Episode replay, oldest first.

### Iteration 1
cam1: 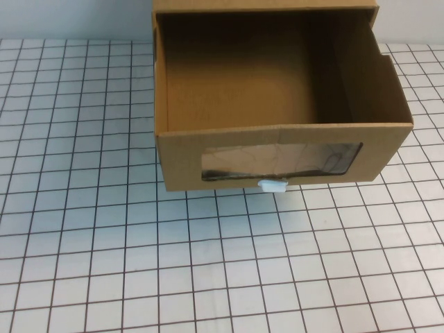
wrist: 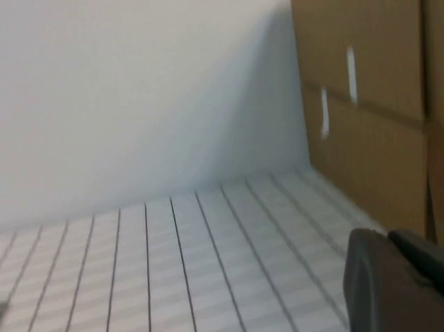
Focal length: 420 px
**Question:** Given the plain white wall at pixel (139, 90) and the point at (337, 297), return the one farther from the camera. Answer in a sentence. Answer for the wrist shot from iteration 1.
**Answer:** The more distant is the plain white wall at pixel (139, 90).


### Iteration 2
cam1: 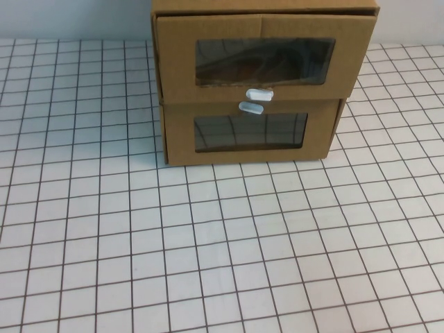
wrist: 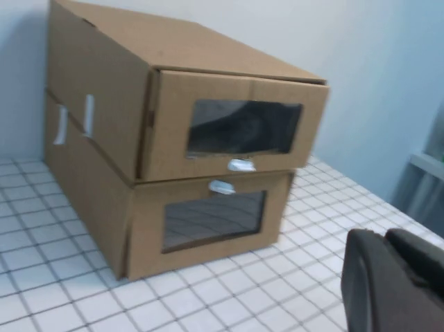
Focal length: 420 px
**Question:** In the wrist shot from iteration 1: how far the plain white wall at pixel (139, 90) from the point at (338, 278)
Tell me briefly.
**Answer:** Best guess: 442 mm.

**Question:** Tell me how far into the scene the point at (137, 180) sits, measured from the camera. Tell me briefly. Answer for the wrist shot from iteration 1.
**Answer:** Roughly 759 mm.

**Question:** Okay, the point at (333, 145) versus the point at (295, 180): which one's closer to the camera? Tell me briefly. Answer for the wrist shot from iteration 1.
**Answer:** Looks like the point at (333, 145).

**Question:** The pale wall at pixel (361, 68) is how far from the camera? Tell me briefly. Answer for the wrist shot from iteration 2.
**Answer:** Approximately 1140 mm.

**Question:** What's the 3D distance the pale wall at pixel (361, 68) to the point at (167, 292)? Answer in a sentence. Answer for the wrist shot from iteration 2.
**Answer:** The distance is about 865 mm.

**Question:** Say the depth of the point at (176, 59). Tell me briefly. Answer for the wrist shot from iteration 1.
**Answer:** Maybe 702 mm.

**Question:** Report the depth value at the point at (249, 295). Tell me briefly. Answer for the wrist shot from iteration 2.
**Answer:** Around 553 mm.

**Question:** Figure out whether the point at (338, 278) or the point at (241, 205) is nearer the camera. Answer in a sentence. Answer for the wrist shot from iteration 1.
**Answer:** The point at (338, 278) is closer to the camera.

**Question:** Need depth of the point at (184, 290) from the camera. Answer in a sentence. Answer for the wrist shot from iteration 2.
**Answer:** I'd say 537 mm.

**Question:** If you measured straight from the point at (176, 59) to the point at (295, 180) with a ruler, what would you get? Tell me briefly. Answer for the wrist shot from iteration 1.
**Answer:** About 286 mm.

